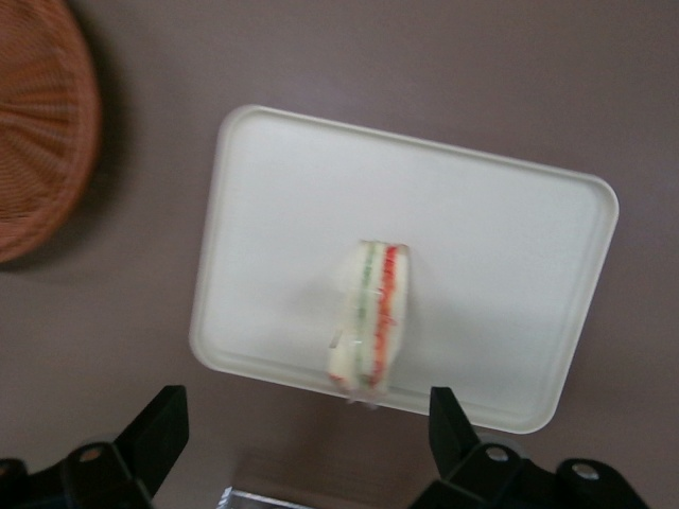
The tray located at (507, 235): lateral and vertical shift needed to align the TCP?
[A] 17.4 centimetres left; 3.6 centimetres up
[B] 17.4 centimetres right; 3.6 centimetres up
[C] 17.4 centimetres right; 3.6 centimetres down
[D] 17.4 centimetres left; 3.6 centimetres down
B
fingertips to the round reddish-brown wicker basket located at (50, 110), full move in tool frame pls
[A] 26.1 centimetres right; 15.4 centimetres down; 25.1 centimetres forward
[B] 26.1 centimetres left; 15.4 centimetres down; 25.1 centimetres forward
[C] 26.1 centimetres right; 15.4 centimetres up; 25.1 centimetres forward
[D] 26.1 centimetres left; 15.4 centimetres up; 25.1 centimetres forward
D
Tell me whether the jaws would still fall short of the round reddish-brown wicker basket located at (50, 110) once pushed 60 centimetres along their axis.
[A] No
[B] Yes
A
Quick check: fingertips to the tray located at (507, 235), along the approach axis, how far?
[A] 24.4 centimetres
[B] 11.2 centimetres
A
